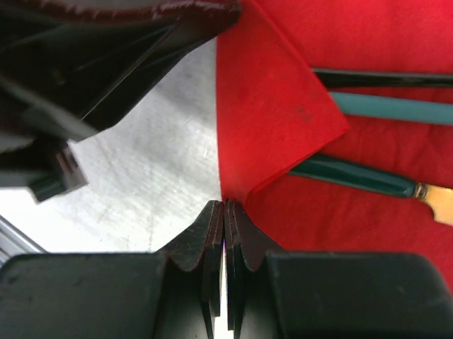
<question>Should the camera pan left to bring the teal handle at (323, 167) to the centre of the shot?</question>
<answer>no</answer>
<question>Bucketing x into two bins where bin 0 is the left half, which does the teal handle fall in, column 1 or column 0?</question>
<answer>column 1</answer>
